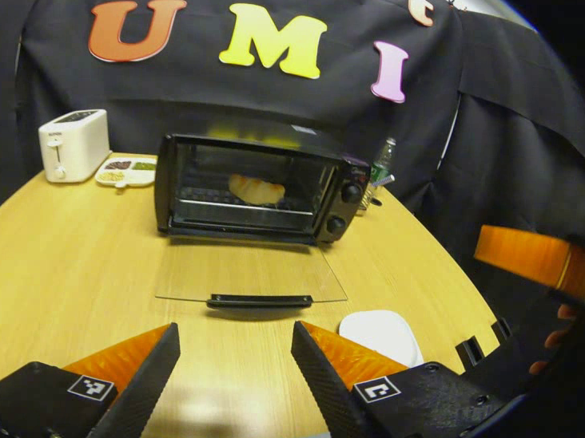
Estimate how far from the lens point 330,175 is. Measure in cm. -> 38.1 centimeters from the camera.
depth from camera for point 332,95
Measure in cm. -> I'd say 71.1 centimeters.
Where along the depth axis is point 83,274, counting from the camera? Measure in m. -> Close to 0.248 meters.
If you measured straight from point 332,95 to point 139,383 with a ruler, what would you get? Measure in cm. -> About 84.6 centimeters, straight-line.
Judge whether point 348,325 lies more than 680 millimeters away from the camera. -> nope
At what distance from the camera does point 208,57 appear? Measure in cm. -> Its depth is about 54.2 centimeters.
